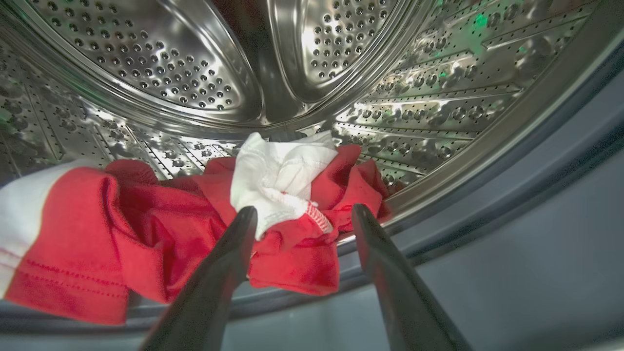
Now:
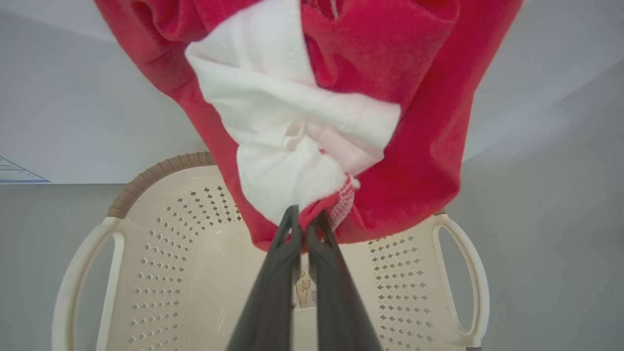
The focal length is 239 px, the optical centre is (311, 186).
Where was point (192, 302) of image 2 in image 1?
out of view
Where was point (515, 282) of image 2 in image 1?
out of view
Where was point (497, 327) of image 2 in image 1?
out of view
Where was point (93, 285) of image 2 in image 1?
out of view
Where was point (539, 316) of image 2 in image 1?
out of view
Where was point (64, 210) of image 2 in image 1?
out of view
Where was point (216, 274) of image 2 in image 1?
out of view
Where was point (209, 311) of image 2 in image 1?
out of view
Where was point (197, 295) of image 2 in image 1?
out of view
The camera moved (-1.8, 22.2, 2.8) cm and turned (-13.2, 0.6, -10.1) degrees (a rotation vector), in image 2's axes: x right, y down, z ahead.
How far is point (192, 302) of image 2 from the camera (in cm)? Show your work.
In image 1: out of view, so can't triangulate
Depth: about 27.5 cm
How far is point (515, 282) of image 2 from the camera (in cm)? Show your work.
In image 1: out of view, so can't triangulate
Depth: about 39.9 cm
